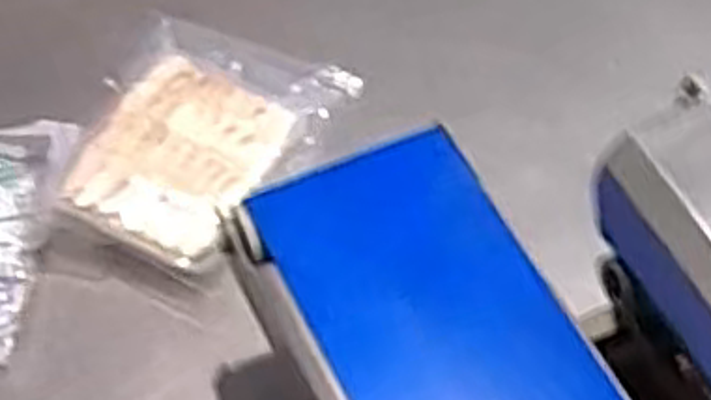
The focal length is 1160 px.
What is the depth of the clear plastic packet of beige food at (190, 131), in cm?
88.7
